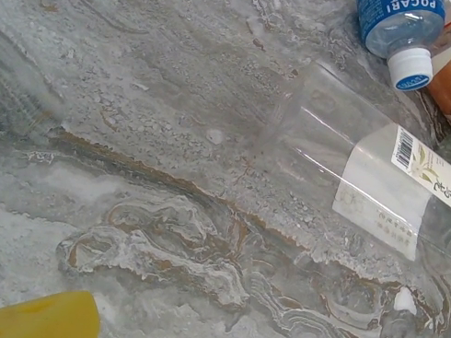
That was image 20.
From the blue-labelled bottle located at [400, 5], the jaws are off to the left as seen in the photo.
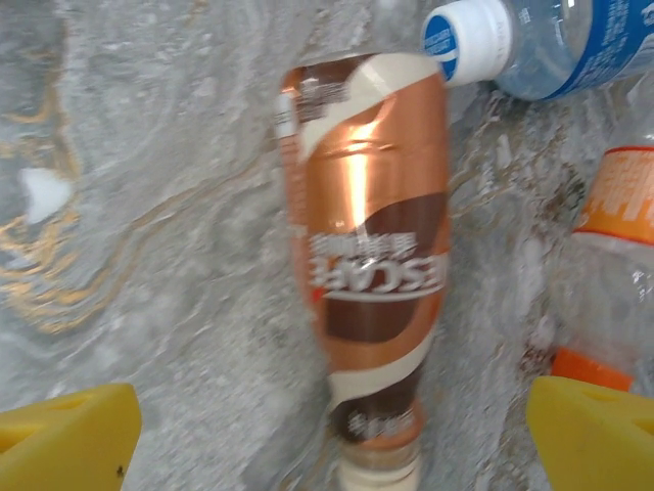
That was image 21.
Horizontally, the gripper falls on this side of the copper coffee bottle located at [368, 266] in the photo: left
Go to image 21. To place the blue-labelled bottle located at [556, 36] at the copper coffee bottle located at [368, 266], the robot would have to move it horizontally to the left in the image.
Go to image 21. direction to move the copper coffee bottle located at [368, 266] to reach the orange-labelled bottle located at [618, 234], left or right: right
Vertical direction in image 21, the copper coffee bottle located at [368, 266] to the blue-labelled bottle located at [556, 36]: up.
